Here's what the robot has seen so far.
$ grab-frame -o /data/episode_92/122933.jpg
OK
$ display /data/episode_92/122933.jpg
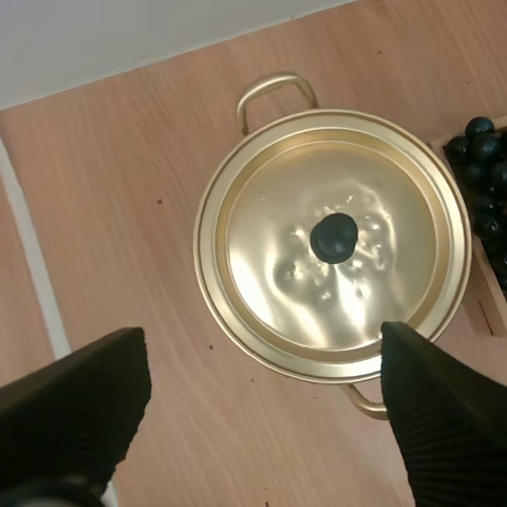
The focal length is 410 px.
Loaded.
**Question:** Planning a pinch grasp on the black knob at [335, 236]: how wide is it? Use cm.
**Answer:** ~2.7 cm.

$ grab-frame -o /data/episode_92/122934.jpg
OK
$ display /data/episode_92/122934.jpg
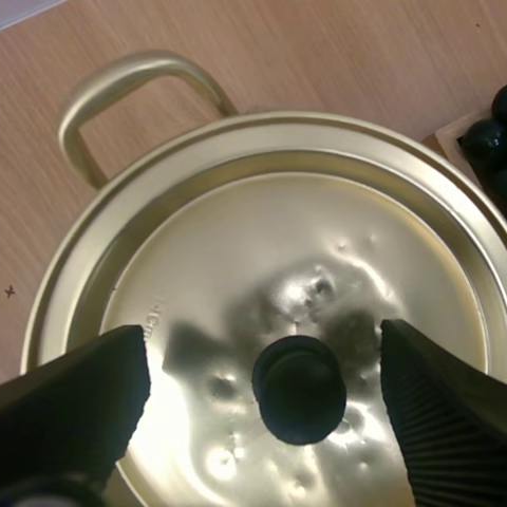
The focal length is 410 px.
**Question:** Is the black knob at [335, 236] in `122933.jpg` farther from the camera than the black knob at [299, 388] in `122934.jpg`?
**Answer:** Yes.

